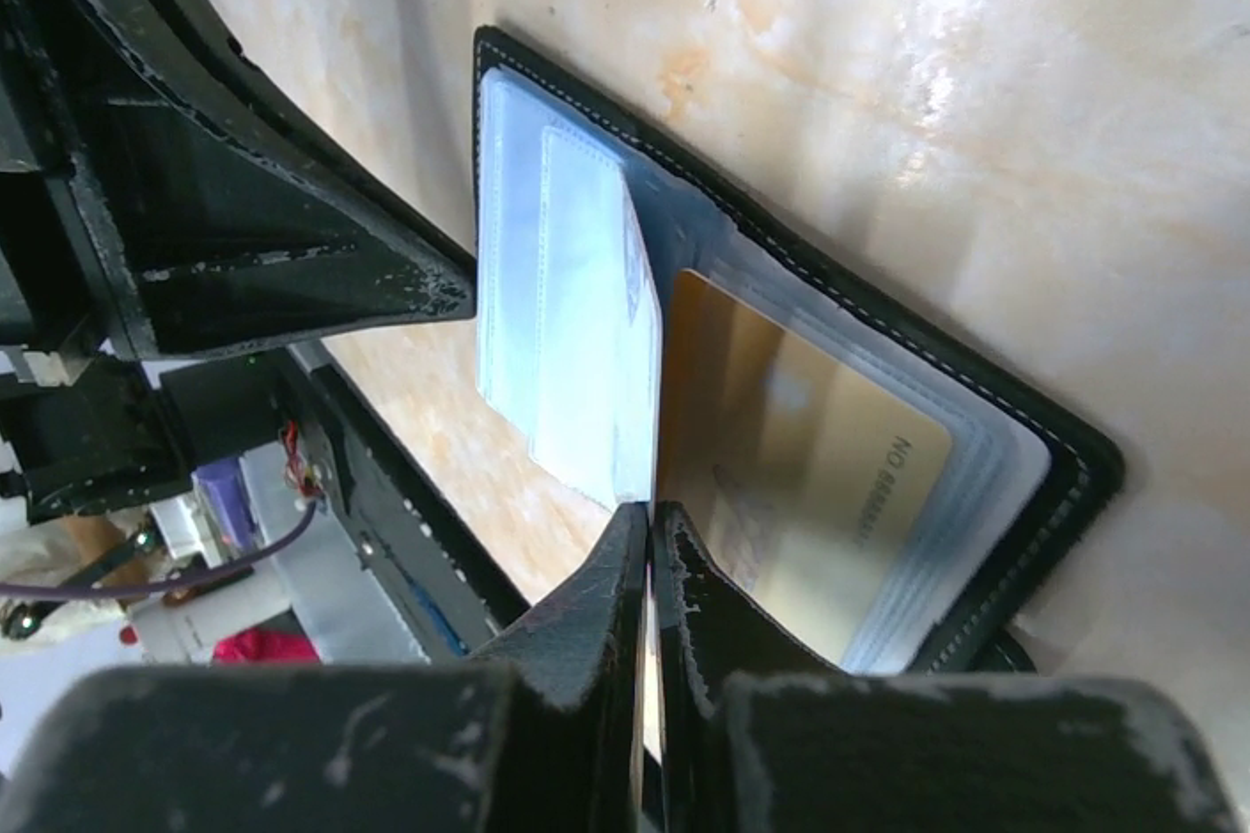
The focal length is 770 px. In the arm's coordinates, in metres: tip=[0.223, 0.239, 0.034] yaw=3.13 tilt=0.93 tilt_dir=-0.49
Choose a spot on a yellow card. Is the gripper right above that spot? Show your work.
Yellow card: at (802, 459)
Where the gripper would land: (728, 482)
Offset right in the picture ≈ 0.019 m
Offset up in the picture ≈ 0.014 m
Picture right, in the arm's axes = (cos(yaw), sin(yaw)) = (cos(3.13), sin(3.13)) = (-1.000, 0.012)
Picture up, in the arm's axes = (-sin(yaw), cos(yaw)) = (-0.012, -1.000)
Move = offset right × picture right + offset up × picture up = 0.019 × (-1.000, 0.012) + 0.014 × (-0.012, -1.000) = (-0.019, -0.014) m
New position = tip + move = (0.223, 0.239) + (-0.019, -0.014) = (0.204, 0.225) m
Distance to move = √((-0.019)² + (-0.014)²) = 0.024 m
Lined up (within 0.02 m)? 0.024 ≥ 0.02, so no
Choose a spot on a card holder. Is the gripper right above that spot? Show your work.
Card holder: at (1031, 477)
Where the gripper would land: (728, 482)
Offset right in the picture ≈ 0.060 m
Offset up in the picture ≈ 0.031 m
Picture right, in the arm's axes = (cos(yaw), sin(yaw)) = (cos(3.13), sin(3.13)) = (-1.000, 0.012)
Picture up, in the arm's axes = (-sin(yaw), cos(yaw)) = (-0.012, -1.000)
Move = offset right × picture right + offset up × picture up = 0.060 × (-1.000, 0.012) + 0.031 × (-0.012, -1.000) = (-0.060, -0.030) m
New position = tip + move = (0.223, 0.239) + (-0.060, -0.030) = (0.163, 0.209) m
Distance to move = √((-0.060)² + (-0.030)²) = 0.067 m
Lined up (within 0.02 m)? 0.067 ≥ 0.02, so no
